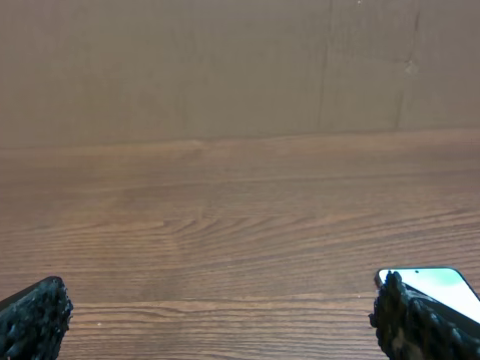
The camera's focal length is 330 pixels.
To center on the phone, the arm must translate right.
The remaining forward travel before the fingers are even with the phone is 15 centimeters.
